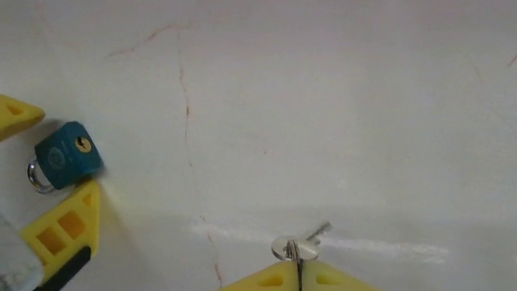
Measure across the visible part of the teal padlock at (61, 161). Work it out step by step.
Actual size ~ 2.4 cm
Edge pixels: (48, 136), (72, 183)
Size in pixels = sqrt((72 - 48)**2 + (183 - 136)**2) = 53 px
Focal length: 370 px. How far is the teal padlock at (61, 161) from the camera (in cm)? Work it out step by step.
Depth = focal length * actual size / size in pixels = 370 * 2.4 / 53 = 16.8 cm
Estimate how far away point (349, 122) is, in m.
0.138
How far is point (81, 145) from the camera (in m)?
0.167
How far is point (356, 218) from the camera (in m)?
0.145
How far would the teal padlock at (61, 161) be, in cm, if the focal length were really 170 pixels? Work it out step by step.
Depth = focal length * actual size / size in pixels = 170 * 2.4 / 53 = 7.7 cm
